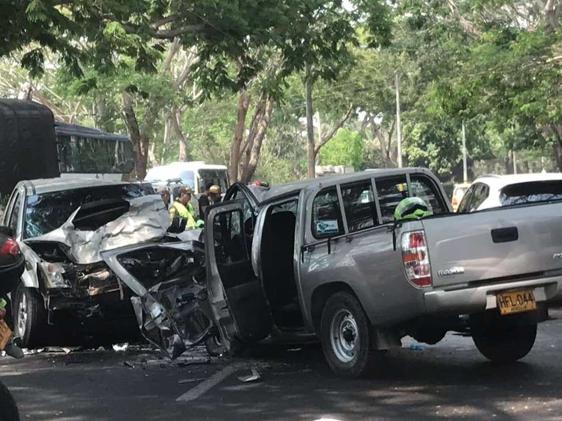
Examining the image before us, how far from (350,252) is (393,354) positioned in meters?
1.96

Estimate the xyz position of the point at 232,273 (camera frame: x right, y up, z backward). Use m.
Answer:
(-0.44, -0.57, -8.58)

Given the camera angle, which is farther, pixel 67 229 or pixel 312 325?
pixel 67 229

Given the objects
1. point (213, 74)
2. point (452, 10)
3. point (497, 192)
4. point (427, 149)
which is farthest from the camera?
point (427, 149)

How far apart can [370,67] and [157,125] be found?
16.9 meters

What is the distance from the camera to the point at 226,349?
8.54 meters

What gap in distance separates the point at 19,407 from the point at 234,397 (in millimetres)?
1656

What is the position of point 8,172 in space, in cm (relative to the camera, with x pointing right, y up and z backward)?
(-587, 83, -2051)

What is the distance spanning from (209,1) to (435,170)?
190 feet

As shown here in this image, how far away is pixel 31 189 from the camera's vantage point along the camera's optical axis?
11.4 metres

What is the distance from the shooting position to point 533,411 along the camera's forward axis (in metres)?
6.54

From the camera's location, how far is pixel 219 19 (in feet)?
49.2

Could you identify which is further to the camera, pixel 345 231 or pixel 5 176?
pixel 5 176

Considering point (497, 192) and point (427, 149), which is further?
point (427, 149)

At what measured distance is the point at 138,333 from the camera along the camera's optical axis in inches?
413

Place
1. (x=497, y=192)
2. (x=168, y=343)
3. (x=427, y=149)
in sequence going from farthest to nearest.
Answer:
(x=427, y=149) > (x=497, y=192) > (x=168, y=343)

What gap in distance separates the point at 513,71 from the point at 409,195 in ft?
49.1

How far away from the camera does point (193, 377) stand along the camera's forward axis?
8417mm

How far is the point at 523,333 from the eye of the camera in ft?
27.3

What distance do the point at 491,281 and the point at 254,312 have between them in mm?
2254

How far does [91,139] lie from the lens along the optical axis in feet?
91.7

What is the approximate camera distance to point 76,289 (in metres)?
9.58

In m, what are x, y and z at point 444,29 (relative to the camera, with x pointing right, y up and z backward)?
(5.24, 5.82, -30.69)
